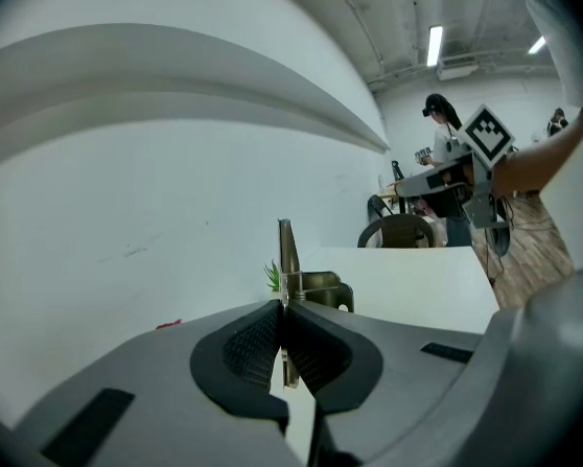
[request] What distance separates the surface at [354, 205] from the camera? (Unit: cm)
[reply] Its depth is about 123 cm.
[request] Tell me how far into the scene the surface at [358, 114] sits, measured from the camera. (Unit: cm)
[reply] Looks like 107 cm.
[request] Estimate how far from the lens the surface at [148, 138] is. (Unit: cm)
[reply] The surface at [148, 138] sits about 25 cm away.
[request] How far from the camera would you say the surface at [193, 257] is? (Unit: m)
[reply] Looks like 0.34 m.
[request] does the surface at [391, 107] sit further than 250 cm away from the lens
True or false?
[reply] true
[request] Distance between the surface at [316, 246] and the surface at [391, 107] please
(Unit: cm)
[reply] My estimate is 509 cm.
